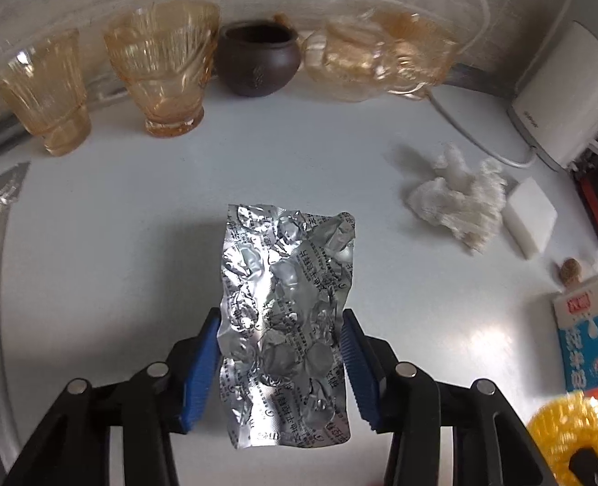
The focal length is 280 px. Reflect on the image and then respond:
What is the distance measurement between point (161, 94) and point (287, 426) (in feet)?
0.687

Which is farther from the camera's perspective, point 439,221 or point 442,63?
point 442,63

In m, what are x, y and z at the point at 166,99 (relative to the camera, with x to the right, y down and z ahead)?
(-0.092, -0.102, 0.164)

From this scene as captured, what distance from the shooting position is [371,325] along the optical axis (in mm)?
151

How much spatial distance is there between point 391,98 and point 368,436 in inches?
11.78

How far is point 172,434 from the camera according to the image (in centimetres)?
10.6

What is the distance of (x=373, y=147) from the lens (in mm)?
217

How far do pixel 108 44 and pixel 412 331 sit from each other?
26.6 centimetres

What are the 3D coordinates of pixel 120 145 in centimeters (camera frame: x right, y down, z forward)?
(-13.5, -7.7, 17.5)

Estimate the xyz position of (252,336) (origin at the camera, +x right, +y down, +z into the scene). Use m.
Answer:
(-0.019, 0.039, 0.112)

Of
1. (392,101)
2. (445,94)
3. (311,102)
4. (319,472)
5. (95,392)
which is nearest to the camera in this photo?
(95,392)

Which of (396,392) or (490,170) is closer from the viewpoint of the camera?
(396,392)

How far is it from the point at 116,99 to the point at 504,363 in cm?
39.4

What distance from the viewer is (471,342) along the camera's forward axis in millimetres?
158

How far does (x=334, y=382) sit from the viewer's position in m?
0.104

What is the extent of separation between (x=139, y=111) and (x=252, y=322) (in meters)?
0.204

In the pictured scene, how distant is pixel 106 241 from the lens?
0.466 feet

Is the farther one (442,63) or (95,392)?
(442,63)

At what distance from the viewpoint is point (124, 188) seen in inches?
6.30

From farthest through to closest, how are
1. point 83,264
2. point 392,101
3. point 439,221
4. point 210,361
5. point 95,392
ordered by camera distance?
point 392,101 > point 439,221 > point 83,264 > point 210,361 > point 95,392

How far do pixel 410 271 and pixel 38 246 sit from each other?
0.253 meters

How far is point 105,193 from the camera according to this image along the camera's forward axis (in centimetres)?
15.6

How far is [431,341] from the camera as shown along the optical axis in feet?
0.502
